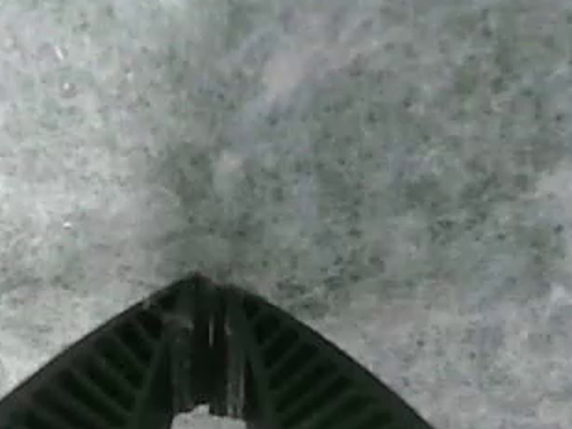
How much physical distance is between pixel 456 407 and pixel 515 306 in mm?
18

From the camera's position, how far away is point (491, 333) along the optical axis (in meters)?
0.12

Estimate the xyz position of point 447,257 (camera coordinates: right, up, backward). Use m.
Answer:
(0.022, -0.006, -0.119)

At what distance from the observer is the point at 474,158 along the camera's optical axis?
11.4 cm

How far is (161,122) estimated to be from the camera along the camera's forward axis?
11.2cm

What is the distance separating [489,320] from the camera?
12.3 cm

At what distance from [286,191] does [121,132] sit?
24 mm

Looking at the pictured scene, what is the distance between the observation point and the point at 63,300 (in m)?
0.12

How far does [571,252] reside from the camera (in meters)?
0.12

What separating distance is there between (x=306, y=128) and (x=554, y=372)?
5.2 cm

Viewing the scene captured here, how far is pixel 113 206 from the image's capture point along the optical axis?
0.382ft

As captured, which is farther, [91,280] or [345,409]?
[91,280]

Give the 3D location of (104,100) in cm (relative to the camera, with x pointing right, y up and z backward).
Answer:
(-2.4, 1.5, -11.1)

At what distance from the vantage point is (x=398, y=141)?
11.3 cm

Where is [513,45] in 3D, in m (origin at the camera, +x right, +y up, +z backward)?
(0.029, 0.022, -0.108)

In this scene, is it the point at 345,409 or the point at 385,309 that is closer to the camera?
the point at 345,409

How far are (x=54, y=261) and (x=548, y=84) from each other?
72mm

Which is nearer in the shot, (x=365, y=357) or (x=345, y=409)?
(x=345, y=409)

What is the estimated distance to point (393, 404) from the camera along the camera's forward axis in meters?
0.10

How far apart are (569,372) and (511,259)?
0.02 m
